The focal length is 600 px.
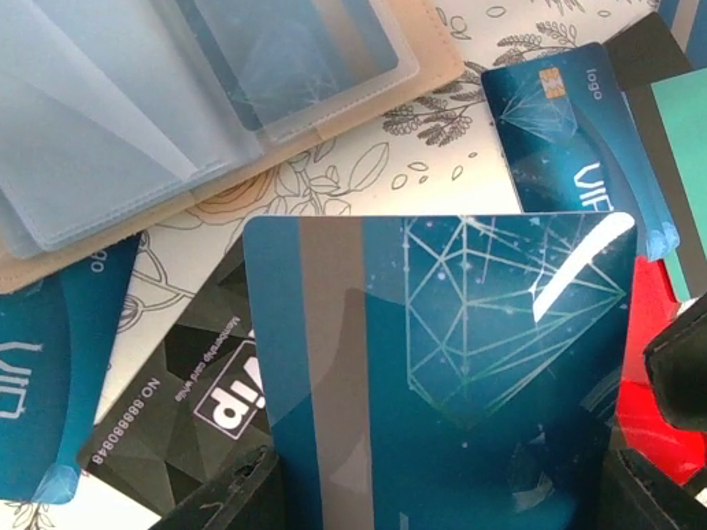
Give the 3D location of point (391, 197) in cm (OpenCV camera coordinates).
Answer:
(1.3, -2.3, 20.0)

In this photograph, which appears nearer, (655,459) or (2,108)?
(2,108)

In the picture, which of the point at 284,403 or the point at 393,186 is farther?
the point at 393,186

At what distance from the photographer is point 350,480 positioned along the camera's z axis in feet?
0.290

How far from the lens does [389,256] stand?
0.078 m

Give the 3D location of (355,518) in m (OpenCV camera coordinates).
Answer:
(0.001, 0.038, 0.090)

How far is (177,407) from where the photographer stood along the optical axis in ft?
0.591

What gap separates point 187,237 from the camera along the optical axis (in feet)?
0.612

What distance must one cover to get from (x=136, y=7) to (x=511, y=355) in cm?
15.3

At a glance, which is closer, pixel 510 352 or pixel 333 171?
pixel 510 352

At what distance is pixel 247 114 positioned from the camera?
7.14 inches

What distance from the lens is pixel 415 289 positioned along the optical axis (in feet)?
0.259

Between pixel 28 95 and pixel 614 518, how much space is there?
0.567 ft

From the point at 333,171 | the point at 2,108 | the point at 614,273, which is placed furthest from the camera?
the point at 333,171

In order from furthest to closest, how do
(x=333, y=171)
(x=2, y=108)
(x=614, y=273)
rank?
(x=333, y=171) > (x=2, y=108) > (x=614, y=273)

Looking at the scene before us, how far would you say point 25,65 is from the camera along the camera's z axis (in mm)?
170

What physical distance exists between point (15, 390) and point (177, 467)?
4.8 centimetres

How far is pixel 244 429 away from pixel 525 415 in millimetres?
117

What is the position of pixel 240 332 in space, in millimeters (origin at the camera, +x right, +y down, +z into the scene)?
(-33, 20, 185)

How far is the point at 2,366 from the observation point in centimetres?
17.5

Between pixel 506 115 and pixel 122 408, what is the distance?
0.156 m

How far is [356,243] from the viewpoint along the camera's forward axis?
0.259 ft
